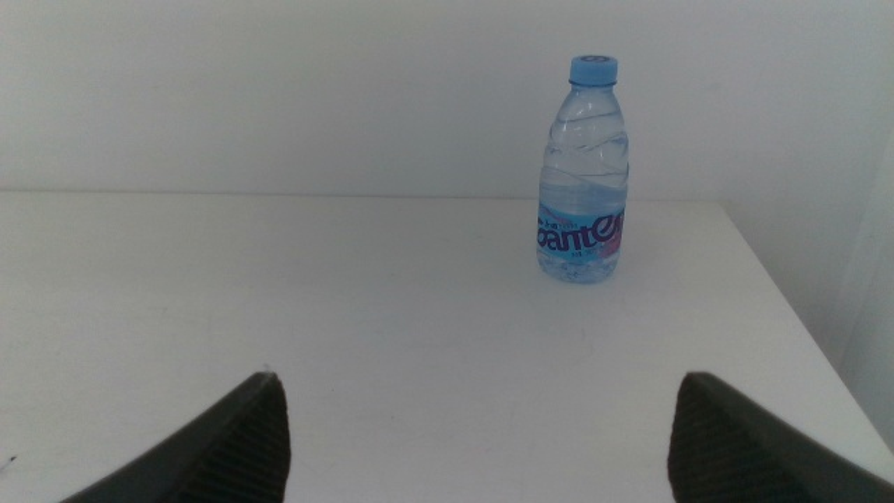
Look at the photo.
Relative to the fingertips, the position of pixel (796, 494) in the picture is lower.
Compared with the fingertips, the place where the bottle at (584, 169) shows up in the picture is higher.
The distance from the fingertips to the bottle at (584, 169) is 35 cm.
